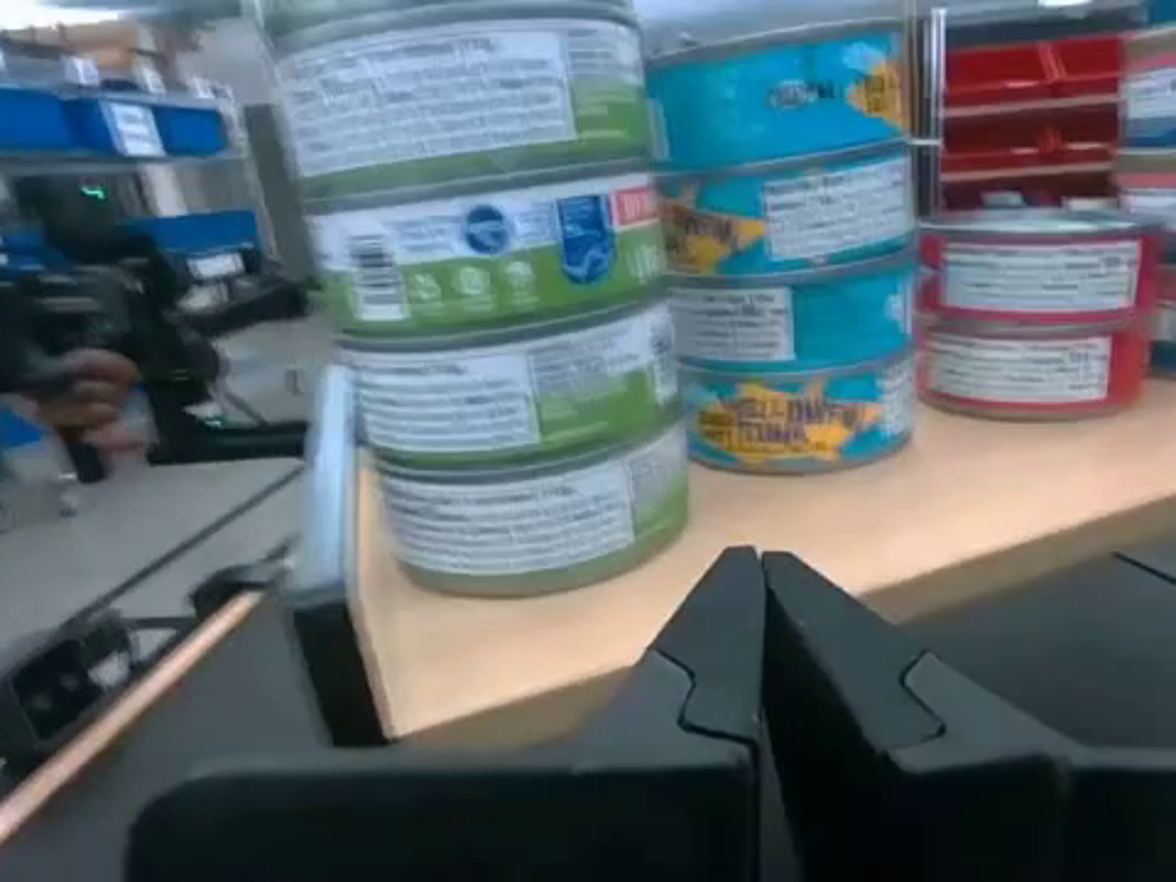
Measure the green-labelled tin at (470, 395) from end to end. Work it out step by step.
Actual size ≈ 8.0 cm
Opposite edges: (359, 410), (675, 370)
Apparent size = sqrt((675 - 359)^2 + (410 - 370)^2) = 319 px
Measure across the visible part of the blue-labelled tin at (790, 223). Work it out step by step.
Actual size ≈ 3.0 cm
Opposite edges: (781, 161), (797, 270)
Apparent size = sqrt((797 - 781)^2 + (270 - 161)^2) = 110 px
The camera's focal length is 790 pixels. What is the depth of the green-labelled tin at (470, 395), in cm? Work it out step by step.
Distance from the camera = focal length * actual size / apparent size = 790 * 8.0 / 319 = 19.8 cm
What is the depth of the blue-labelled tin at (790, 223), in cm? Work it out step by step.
Distance from the camera = focal length * actual size / apparent size = 790 * 3.0 / 110 = 21.5 cm
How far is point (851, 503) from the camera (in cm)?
22.7
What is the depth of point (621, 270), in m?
0.185
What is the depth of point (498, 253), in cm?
17.0
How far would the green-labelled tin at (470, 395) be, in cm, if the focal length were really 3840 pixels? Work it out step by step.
Distance from the camera = focal length * actual size / apparent size = 3840 * 8.0 / 319 = 96.3 cm
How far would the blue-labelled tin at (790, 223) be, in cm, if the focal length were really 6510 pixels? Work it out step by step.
Distance from the camera = focal length * actual size / apparent size = 6510 * 3.0 / 110 = 177.5 cm
